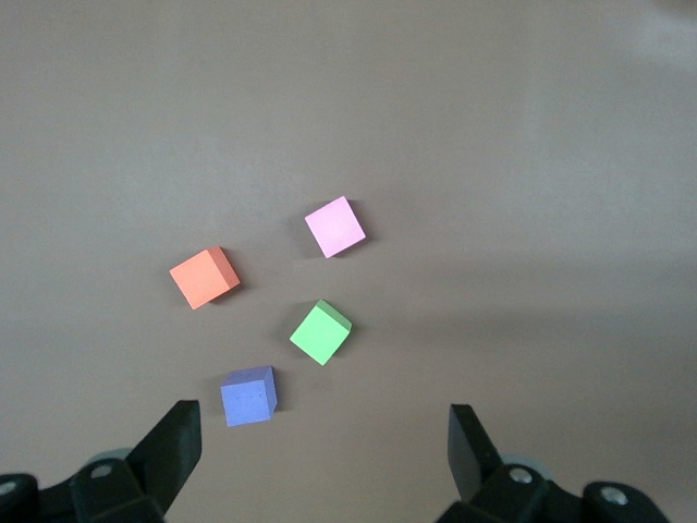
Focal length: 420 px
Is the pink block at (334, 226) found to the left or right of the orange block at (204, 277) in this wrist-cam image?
right
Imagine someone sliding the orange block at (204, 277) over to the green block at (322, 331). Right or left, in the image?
right
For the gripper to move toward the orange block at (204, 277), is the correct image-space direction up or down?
up
